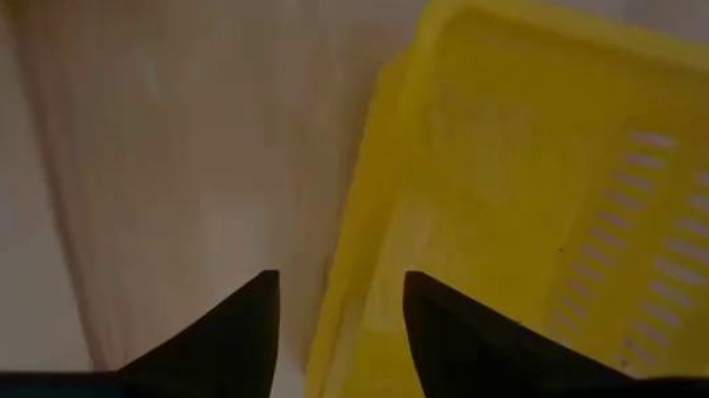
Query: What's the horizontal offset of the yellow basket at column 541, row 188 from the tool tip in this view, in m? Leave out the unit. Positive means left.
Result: -0.074
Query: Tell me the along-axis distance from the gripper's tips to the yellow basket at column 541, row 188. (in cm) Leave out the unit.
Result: 5.3
